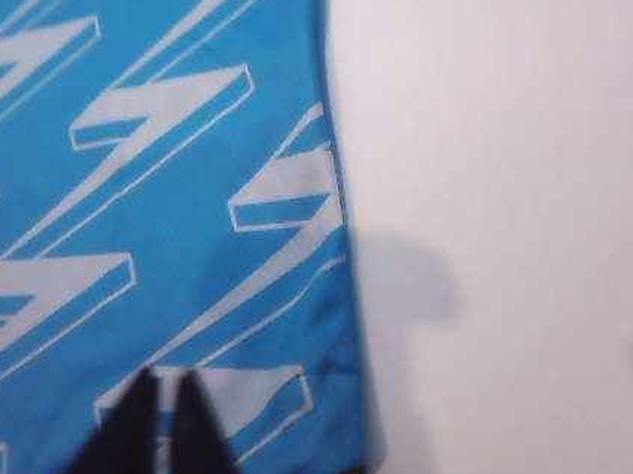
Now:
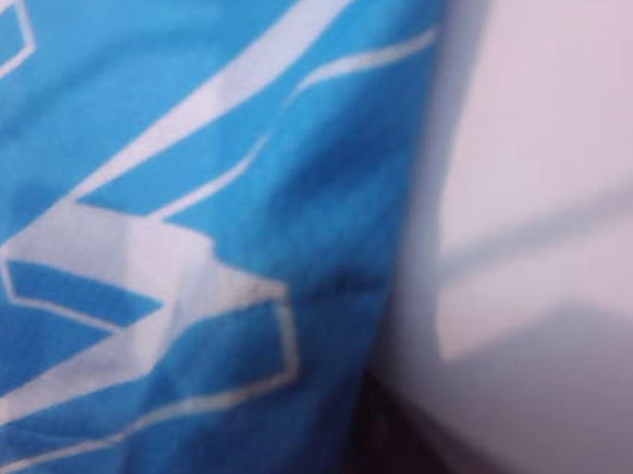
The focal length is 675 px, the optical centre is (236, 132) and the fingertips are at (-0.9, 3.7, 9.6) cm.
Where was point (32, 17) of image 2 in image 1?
[136, 266]
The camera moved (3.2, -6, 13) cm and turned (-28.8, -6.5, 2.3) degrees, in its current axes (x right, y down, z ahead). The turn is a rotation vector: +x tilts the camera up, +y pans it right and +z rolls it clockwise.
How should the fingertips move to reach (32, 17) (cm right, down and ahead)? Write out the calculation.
Match in image 1: (136, 266)
Lens distortion: small
Without the rotation = (136, 266) rotated by (28.8, 6.5, -2.3) degrees = (212, -79)
Disparity in x = 212 − 32 = 180 px
Pixels from centre = 212 − 236 = -24 px
Depth = (focal length × move right − pixels from centre × move ahead) / disparity = (675 × 3.2 − (-24) × 13) / 180 = (2160 − (-312)) / 180 = 2472 / 180 = 13.7 cm
Right of the camera = (x − centre x) × depth / focal length = (32 − 236) × 13.7 / 675 = -4.1 cm
Down from the camera = (y − centre y) × depth / focal length = (17 − 132) × 13.7 / 675 = -2.3 cm
Offset = (right, down, depth) − fingertips = (-4.1, -2.3, 13.7) − (-0.9, 3.7, 9.6) = (-3.2, -6.0, 4.1) cm
Between the fingers? no
